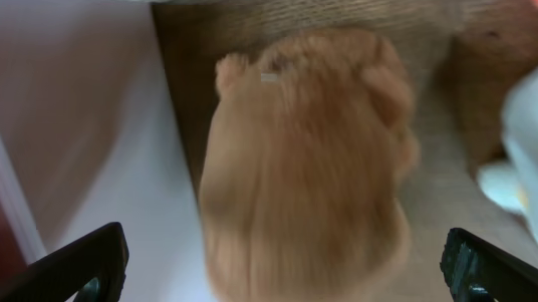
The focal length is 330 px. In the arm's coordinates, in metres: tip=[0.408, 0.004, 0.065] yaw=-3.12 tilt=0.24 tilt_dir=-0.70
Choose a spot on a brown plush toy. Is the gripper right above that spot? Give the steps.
Brown plush toy: at (311, 153)
Spot straight below the gripper: (291, 232)
Gap right in the image ≈ 0.003 m
Gap up in the image ≈ 0.021 m
Image right, in the arm's axes = (cos(yaw), sin(yaw)) = (cos(-3.12), sin(-3.12)) = (-1.000, -0.022)
Image up, in the arm's axes = (-sin(yaw), cos(yaw)) = (0.022, -1.000)
Move = gap right × image right + gap up × image up = 0.003 × (-1.000, -0.022) + 0.021 × (0.022, -1.000) = (-0.003, -0.021) m
Target = tip + move = (0.408, 0.004) + (-0.003, -0.021) = (0.405, -0.017) m
Distance to move = √((-0.003)² + (-0.021)²) = 0.021 m
Lined up (within 0.02 m)? 0.021 ≥ 0.02, so no
